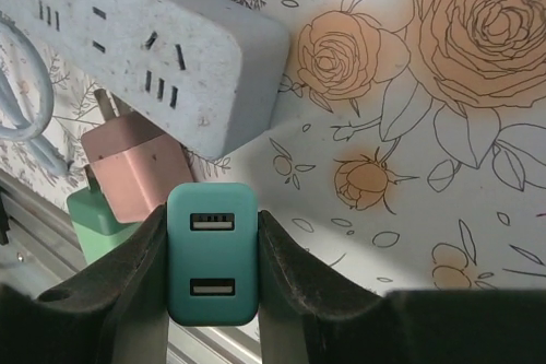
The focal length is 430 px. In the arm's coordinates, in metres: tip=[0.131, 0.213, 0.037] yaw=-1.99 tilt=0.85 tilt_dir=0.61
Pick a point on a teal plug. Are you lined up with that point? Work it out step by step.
Teal plug: pixel (213, 273)
Going straight down, the gripper lands at: (262, 190)
Gap right in the picture: about 0.022 m (measured in the arm's xy plane; from this camera angle, the point appears left of the landing spot)
Gap up in the picture: about 0.004 m
Picture right, in the arm's axes = (cos(yaw), sin(yaw)) = (cos(-1.99), sin(-1.99)) = (-0.407, -0.913)
Picture up, in the arm's axes = (-sin(yaw), cos(yaw)) = (0.913, -0.407)
Move = gap right * picture right + gap up * picture up = 0.022 * (-0.407, -0.913) + 0.004 * (0.913, -0.407) = (-0.005, -0.022) m
Target = tip + move = (0.131, 0.213) + (-0.005, -0.022) = (0.126, 0.191) m
Distance to move = sqrt((-0.005)^2 + (-0.022)^2) = 0.023 m
Lined up (within 0.02 m)? 0.023 >= 0.02, so no
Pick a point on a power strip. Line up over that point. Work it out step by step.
Power strip: pixel (131, 44)
Going straight down, the gripper lands at: (262, 190)
Gap right in the picture: about -0.037 m
Gap up in the picture: about 0.055 m
Picture right, in the arm's axes = (cos(yaw), sin(yaw)) = (cos(-1.99), sin(-1.99)) = (-0.407, -0.913)
Picture up, in the arm's axes = (-sin(yaw), cos(yaw)) = (0.913, -0.407)
Move = gap right * picture right + gap up * picture up = -0.037 * (-0.407, -0.913) + 0.055 * (0.913, -0.407) = (0.065, 0.011) m
Target = tip + move = (0.131, 0.213) + (0.065, 0.011) = (0.196, 0.224) m
Distance to move = sqrt(0.065^2 + 0.011^2) = 0.066 m
Lined up already (within 0.02 m)? 0.066 >= 0.02, so no
